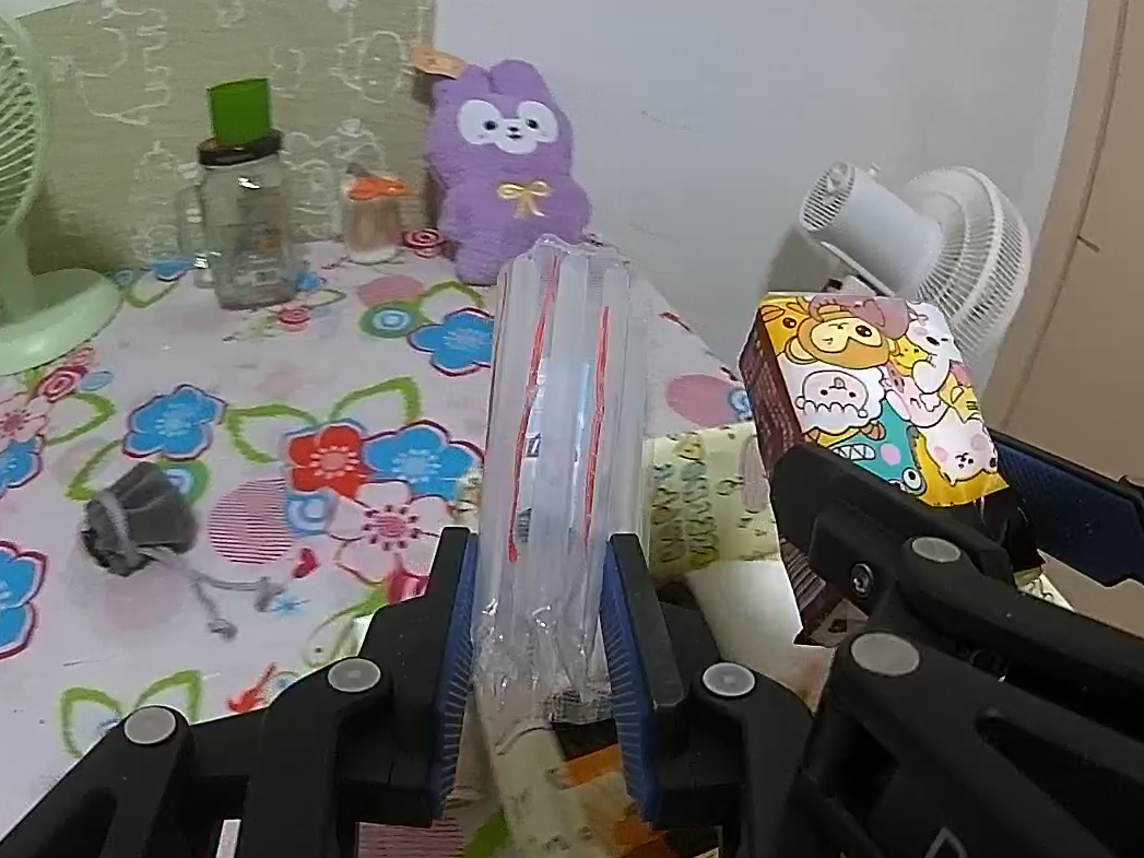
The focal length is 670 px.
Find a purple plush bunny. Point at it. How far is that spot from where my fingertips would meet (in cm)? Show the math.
Where the fingertips would meet: at (531, 550), depth ≈ 13.1 cm
Purple plush bunny: at (507, 180), depth ≈ 55.8 cm
Ahead = object depth - fingertip depth = 55.8 - 13.1 = 42.7 cm
Right of the fingertips ≈ -2.1 cm
Down from the fingertips ≈ -20.0 cm
Distance = √(ahead² + right² + down²) = √(42.7² + (-2.1)² + (-20.0)²) = 47.2 cm
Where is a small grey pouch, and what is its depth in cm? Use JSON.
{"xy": [139, 519], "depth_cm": 28.8}
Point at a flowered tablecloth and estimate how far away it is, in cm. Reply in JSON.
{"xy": [13, 596], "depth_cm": 26.9}
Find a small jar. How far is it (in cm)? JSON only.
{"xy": [374, 224], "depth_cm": 58.5}
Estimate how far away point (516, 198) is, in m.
0.56
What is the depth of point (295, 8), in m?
0.53
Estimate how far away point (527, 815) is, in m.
0.15
